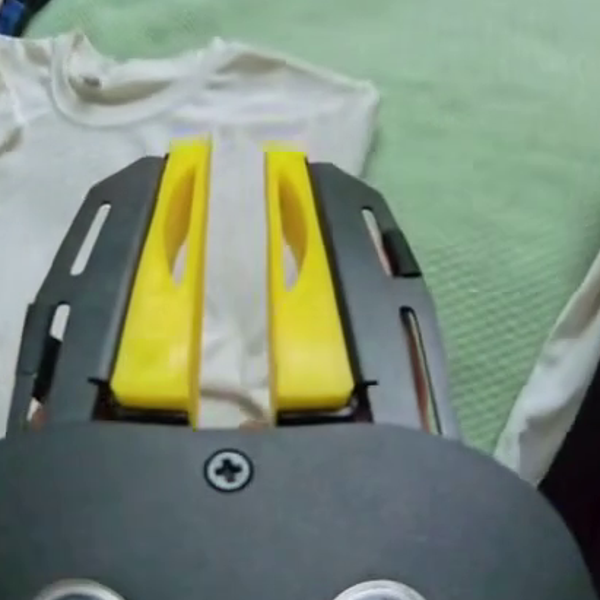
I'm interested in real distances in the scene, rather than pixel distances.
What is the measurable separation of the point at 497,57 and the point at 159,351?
11.88 inches

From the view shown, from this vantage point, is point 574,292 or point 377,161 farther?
point 377,161

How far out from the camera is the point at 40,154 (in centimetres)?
27.2

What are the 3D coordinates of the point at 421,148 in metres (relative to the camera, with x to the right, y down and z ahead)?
(0.077, -0.089, 0.235)

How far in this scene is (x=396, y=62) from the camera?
0.254 m

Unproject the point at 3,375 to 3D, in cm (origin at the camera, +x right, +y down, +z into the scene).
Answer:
(-18.7, 6.4, 22.7)

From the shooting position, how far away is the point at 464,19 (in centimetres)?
25.7

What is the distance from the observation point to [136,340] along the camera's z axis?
0.228ft

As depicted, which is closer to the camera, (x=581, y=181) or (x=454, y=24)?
(x=581, y=181)

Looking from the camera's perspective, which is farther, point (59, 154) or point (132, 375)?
point (59, 154)

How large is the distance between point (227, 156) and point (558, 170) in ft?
0.699

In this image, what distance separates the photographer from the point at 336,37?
267mm

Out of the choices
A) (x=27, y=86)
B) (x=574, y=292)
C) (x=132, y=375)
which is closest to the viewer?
(x=132, y=375)

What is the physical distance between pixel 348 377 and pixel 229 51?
0.968 feet

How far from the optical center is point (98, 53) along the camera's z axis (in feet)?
0.966

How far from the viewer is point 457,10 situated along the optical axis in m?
0.261

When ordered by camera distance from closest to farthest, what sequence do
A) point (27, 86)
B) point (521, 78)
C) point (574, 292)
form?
point (574, 292) < point (521, 78) < point (27, 86)

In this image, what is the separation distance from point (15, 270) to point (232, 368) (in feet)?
0.584

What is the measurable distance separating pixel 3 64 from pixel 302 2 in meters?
0.309

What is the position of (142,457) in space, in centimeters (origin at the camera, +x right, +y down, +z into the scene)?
(-2.0, 2.3, 5.3)

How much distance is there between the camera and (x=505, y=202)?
8.61 inches

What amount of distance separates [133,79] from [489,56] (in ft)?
0.927

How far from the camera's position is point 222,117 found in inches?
10.28
